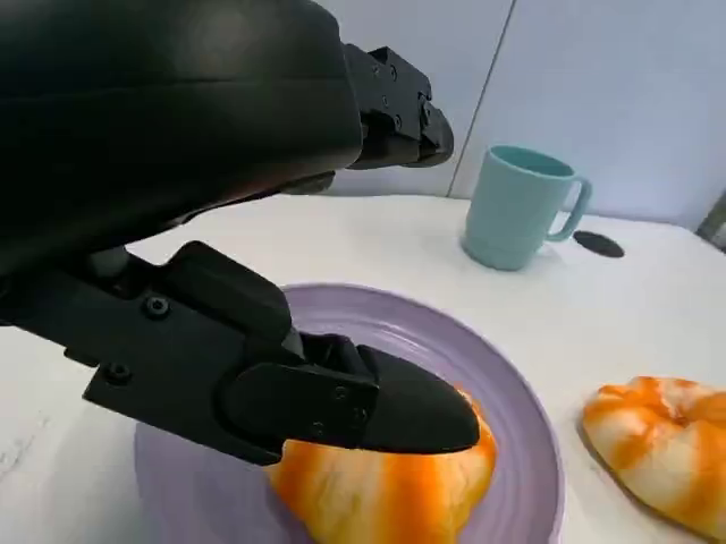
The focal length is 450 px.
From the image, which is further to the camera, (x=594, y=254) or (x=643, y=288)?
(x=594, y=254)

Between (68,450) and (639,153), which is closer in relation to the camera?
(68,450)

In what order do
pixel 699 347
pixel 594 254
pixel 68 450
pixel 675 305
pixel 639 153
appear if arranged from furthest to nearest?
1. pixel 639 153
2. pixel 594 254
3. pixel 675 305
4. pixel 699 347
5. pixel 68 450

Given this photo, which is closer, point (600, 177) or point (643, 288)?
point (643, 288)

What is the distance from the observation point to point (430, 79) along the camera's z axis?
0.44m

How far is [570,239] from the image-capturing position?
50.7 centimetres

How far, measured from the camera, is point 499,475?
0.22 m

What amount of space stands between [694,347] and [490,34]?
334 millimetres

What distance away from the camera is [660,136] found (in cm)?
53.0

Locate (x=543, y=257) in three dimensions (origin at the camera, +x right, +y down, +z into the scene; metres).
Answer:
(0.178, -0.016, 0.456)

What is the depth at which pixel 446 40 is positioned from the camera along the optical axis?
16.49 inches

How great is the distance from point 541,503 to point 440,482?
68 mm

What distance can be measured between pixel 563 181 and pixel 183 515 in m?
0.34

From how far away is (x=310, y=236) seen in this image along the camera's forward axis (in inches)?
15.63

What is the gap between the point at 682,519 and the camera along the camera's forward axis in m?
0.22

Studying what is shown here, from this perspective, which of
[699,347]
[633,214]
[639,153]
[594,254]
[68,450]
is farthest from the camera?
[633,214]

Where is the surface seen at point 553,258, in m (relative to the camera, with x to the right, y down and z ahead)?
(0.189, -0.015, 0.458)

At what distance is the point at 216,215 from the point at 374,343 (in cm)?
20.1

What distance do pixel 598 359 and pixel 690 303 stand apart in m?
0.18

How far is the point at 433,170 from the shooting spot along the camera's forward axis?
20.02 inches

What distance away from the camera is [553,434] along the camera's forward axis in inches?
8.80

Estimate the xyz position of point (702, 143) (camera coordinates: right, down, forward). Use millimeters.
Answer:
(413, -162, 546)

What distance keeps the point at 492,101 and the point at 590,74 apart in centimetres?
10.6
